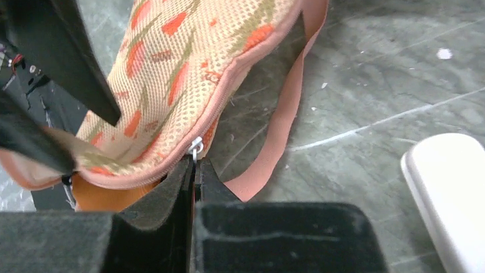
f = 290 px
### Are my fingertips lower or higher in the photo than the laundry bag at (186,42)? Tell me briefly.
The fingertips are lower in the photo.

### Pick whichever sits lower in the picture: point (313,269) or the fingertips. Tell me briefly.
In the picture, point (313,269) appears lower than the fingertips.

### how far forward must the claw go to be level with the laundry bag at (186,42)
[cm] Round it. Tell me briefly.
Roughly 8cm ahead of the tips.

